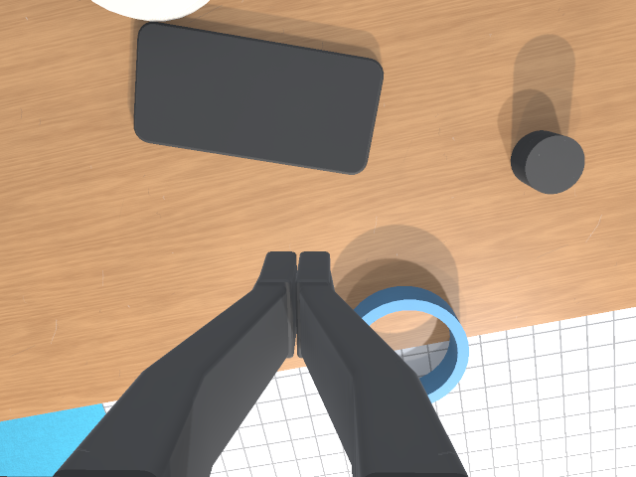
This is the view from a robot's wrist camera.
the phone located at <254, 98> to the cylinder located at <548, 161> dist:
19.4 centimeters.
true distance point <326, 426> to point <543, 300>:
20.1 centimeters.
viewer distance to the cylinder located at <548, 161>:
33.4 centimeters.
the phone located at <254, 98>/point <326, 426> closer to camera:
The phone located at <254, 98>.
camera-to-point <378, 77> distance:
33.5 centimeters.
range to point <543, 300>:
39.5 centimeters.
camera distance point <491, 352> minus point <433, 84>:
6.6 centimeters.
